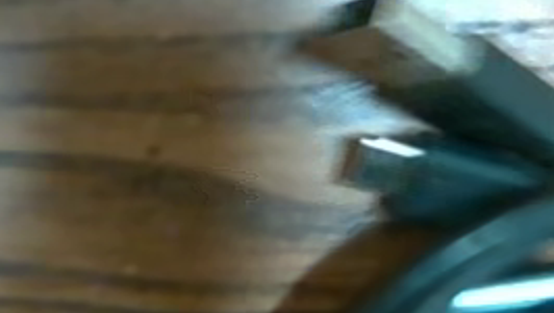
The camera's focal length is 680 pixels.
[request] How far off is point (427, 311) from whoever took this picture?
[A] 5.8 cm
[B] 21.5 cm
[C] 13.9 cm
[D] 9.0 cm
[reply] D
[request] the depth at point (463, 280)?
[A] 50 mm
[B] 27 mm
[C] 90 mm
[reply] C
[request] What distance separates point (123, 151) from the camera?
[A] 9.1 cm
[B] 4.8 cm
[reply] A
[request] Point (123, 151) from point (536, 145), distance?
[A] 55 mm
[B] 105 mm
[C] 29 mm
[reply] A
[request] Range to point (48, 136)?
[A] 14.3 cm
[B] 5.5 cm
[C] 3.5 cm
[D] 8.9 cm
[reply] D
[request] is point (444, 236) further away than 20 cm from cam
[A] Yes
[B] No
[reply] B
